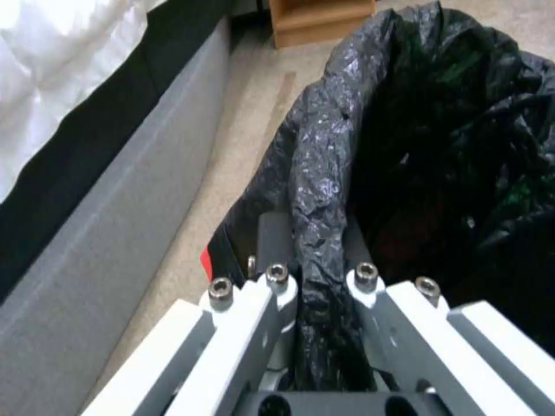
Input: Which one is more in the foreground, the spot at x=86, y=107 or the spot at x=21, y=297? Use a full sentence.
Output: Between the spot at x=21, y=297 and the spot at x=86, y=107, the nearer to the camera turns out to be the spot at x=21, y=297.
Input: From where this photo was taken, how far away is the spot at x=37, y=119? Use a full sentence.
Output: The spot at x=37, y=119 appears at a camera distance of 32.8 centimeters.
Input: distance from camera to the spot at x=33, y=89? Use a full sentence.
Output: The range from the camera to the spot at x=33, y=89 is 32.1 centimeters.
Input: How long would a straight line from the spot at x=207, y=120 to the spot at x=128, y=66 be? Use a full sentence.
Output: Measured in 3D, the distance from the spot at x=207, y=120 to the spot at x=128, y=66 is 25.5 centimeters.
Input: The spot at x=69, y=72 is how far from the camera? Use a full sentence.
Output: The estimated depth of the spot at x=69, y=72 from the camera is 35.6 centimeters.
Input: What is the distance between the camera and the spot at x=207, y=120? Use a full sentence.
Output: From where the picture was taken, the spot at x=207, y=120 is about 74.5 centimeters away.
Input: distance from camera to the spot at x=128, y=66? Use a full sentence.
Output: From where the picture was taken, the spot at x=128, y=66 is about 50.4 centimeters away.
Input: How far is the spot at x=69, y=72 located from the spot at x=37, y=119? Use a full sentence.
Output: The segment joining the spot at x=69, y=72 and the spot at x=37, y=119 has a length of 6.1 centimeters.
